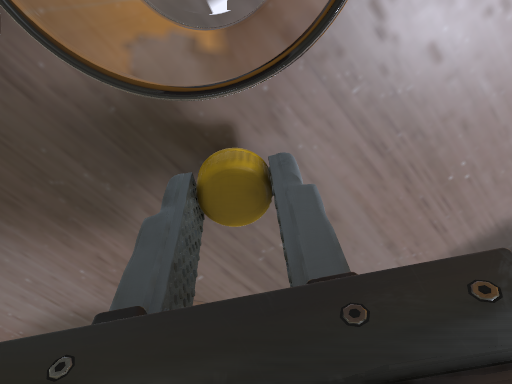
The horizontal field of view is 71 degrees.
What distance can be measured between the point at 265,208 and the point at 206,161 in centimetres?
3.1

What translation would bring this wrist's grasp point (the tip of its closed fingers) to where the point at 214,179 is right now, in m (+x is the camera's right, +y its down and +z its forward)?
(-0.007, -0.001, -0.016)

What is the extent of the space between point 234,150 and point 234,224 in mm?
30

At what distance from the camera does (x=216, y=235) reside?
215 mm

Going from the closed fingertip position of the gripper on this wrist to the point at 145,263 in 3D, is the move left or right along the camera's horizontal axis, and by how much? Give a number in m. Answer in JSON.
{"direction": "left", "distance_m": 0.022}

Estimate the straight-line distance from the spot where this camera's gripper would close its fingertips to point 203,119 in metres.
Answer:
0.045

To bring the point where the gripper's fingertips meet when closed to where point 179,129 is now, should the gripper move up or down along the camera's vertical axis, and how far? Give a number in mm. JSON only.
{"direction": "up", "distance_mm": 28}

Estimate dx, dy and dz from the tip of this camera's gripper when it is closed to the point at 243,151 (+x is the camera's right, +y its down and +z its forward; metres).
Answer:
(0.004, -0.013, -0.010)

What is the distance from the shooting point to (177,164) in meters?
0.190

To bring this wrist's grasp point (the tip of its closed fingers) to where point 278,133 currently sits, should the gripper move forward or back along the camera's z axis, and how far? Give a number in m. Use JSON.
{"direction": "forward", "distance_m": 0.032}

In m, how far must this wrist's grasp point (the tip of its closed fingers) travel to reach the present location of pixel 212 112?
0.045

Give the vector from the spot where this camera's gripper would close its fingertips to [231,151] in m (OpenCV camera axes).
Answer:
(-0.001, -0.013, -0.010)

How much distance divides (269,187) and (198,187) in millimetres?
28

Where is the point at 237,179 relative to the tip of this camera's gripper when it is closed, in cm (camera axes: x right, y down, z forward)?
(0.2, -0.1, -1.5)

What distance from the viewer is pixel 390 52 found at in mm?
167

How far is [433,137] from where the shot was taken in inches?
7.49

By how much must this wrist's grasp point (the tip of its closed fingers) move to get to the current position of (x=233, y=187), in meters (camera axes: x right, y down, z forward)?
(0.000, 0.002, -0.013)

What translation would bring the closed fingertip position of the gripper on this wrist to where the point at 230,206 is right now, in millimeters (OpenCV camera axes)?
(-1, 9, -9)

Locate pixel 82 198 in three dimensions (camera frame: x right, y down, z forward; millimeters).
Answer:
(-96, 4, 198)

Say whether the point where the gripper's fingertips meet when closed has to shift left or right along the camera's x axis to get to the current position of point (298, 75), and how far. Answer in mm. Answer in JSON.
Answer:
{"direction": "right", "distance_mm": 29}
